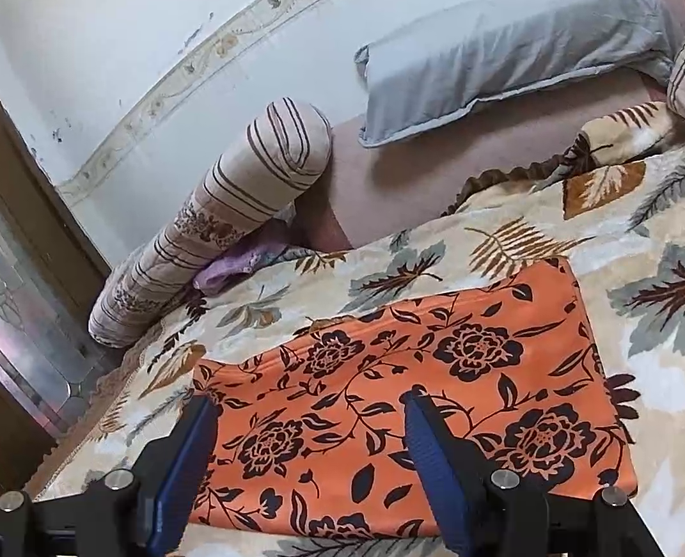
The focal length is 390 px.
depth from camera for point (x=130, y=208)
Point (x=130, y=208) sits about 121.3 cm away.
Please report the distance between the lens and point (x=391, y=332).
Maybe 41.9 cm.
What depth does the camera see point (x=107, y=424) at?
Roughly 61.2 cm.
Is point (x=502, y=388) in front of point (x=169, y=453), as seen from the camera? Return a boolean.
False
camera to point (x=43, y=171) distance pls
Somewhere near 107.2 cm.
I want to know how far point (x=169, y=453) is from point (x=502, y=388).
roughly 26.5 cm
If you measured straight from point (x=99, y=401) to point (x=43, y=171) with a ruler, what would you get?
It comes to 92.6 cm.
